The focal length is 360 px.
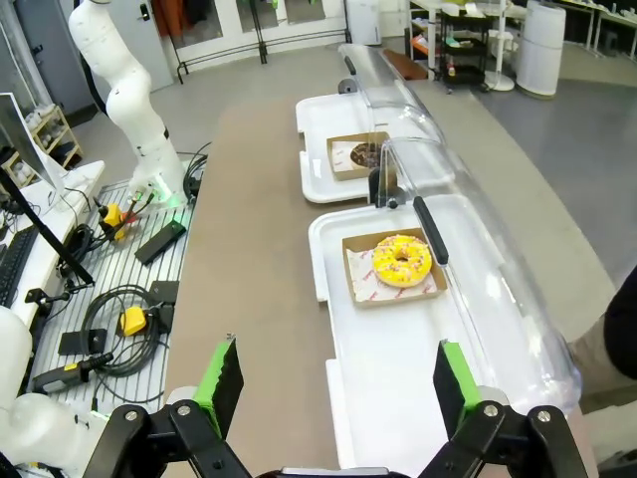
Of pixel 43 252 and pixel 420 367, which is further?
pixel 43 252

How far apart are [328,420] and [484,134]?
241.4cm

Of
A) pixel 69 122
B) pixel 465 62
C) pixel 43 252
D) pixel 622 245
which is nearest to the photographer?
pixel 43 252

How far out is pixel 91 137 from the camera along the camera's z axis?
10.290 ft

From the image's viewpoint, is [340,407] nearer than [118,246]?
Yes

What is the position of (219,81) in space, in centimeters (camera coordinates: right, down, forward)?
(-103.4, -173.2, 339.0)

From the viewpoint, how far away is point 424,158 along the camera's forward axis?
1.598 feet

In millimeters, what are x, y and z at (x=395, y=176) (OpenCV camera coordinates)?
(138, -128, 633)

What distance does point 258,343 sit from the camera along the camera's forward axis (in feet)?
1.733

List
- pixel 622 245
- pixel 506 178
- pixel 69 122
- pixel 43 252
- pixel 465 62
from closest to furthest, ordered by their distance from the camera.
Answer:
pixel 43 252
pixel 622 245
pixel 506 178
pixel 465 62
pixel 69 122

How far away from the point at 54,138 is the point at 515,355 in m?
3.436

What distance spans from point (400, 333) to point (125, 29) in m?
4.155

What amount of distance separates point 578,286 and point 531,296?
1518 millimetres

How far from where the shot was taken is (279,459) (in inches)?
16.08

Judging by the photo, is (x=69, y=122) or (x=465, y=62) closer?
(x=465, y=62)

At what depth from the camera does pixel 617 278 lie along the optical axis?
139.9cm

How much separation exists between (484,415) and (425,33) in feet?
12.142

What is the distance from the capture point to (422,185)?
449 millimetres

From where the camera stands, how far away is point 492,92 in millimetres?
2747

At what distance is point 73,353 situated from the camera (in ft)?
2.294

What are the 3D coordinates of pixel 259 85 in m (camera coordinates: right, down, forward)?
(-0.557, -1.516, 3.109)

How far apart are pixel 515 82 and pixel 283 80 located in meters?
2.185

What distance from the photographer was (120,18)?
9.474ft
